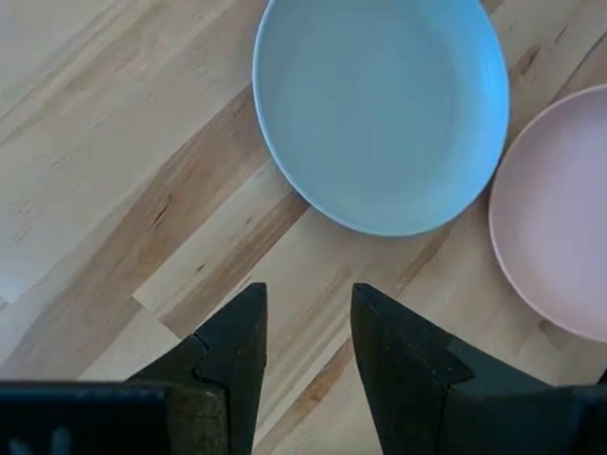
The pale plate located at 383,108 appears at a camera distance of 30cm.
To be aimed dead at the pale plate located at 383,108, I should move in my camera view up.
